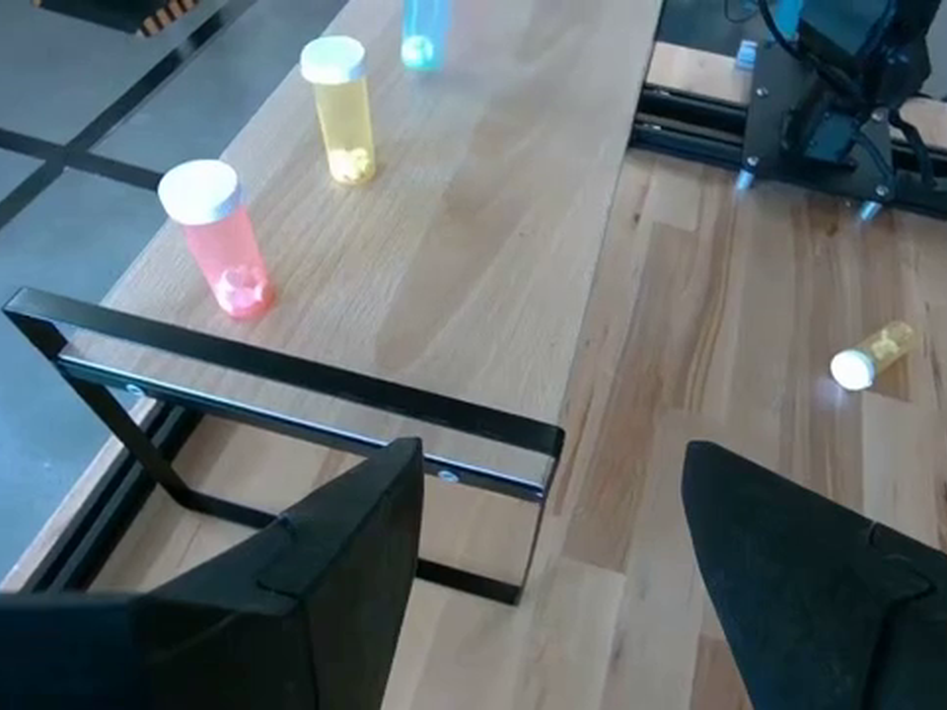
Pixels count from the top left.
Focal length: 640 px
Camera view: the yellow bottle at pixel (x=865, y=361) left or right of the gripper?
right
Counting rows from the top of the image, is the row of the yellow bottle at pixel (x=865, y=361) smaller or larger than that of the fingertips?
smaller
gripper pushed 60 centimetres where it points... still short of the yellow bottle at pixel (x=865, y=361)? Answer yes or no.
no
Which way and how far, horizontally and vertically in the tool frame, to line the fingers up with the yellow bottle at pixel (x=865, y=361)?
right 22.9 centimetres, down 9.1 centimetres
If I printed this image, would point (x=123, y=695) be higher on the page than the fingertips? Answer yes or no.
no
